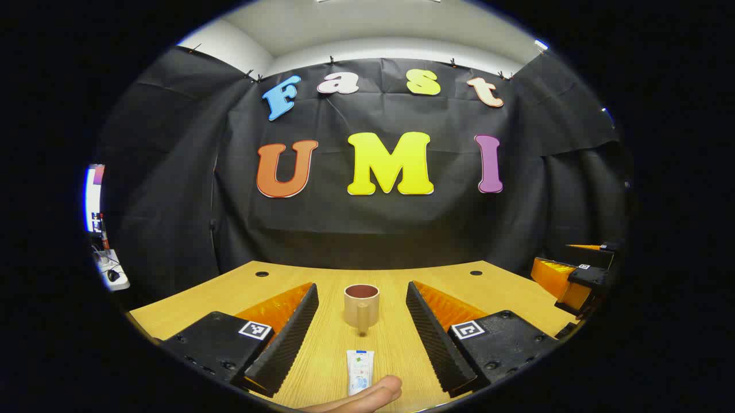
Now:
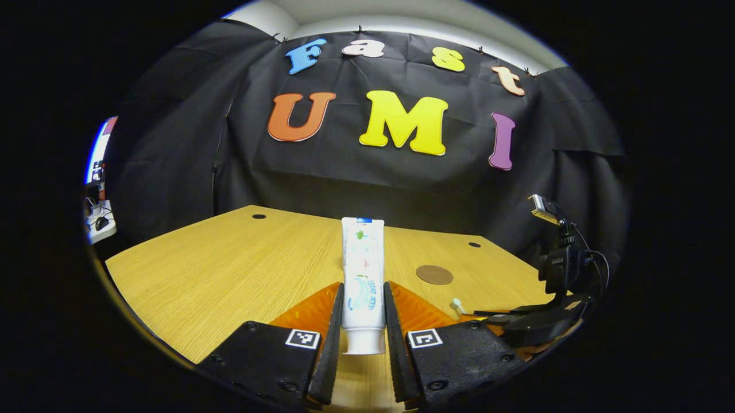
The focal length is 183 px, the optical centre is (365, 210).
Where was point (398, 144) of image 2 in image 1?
[386, 190]
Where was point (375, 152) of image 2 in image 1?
[364, 201]
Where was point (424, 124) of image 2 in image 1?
[408, 164]
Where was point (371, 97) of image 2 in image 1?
[352, 142]
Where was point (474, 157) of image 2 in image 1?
[463, 188]
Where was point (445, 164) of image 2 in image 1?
[436, 202]
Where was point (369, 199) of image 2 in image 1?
[365, 248]
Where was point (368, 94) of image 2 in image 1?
[350, 138]
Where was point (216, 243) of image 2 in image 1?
[227, 307]
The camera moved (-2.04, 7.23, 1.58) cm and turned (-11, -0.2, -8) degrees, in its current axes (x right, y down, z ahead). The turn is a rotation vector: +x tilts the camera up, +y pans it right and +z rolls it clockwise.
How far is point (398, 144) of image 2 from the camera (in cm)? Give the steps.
Match in image 1: (386, 190)
Lens distortion: too large to triangulate
Depth by eye ~ 63.6 cm
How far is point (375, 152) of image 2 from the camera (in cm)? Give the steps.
Match in image 1: (364, 201)
Lens distortion: too large to triangulate
Depth by eye ~ 64.6 cm
